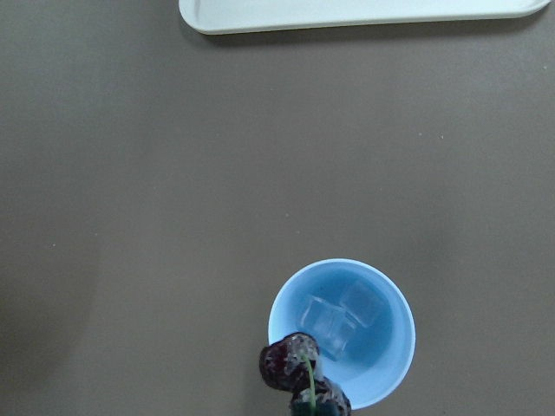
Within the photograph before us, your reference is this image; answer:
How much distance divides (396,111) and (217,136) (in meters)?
0.146

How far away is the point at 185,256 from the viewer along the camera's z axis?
32.6 centimetres

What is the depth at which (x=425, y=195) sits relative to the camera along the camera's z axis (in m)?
0.294

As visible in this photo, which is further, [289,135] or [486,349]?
[289,135]

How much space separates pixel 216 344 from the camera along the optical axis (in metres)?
0.308

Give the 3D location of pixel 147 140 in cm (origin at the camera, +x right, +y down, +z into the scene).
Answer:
(-11.5, -5.8, 35.2)

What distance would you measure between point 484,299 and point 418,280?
1.74 inches

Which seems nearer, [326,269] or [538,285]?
[326,269]

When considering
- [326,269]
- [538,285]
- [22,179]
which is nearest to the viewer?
[326,269]

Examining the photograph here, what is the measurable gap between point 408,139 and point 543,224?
0.109 metres

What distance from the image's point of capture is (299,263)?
0.305 metres

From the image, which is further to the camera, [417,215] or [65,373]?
[65,373]

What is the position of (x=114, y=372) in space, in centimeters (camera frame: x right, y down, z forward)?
(-13.1, 13.3, 32.1)

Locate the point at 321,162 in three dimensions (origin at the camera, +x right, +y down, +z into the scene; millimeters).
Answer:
(34, -35, 315)

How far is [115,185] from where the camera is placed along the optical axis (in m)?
0.351

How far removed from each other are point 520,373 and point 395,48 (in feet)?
0.822

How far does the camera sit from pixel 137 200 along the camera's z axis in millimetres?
344

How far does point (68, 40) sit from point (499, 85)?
1.268 ft

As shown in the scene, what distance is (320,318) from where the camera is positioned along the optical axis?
0.270 metres

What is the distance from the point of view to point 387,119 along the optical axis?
0.310 metres

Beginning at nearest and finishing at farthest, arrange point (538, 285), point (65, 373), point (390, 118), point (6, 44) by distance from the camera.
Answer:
point (538, 285) < point (390, 118) < point (65, 373) < point (6, 44)

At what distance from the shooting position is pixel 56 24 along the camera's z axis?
39.7cm

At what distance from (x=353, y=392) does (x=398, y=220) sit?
0.127 m
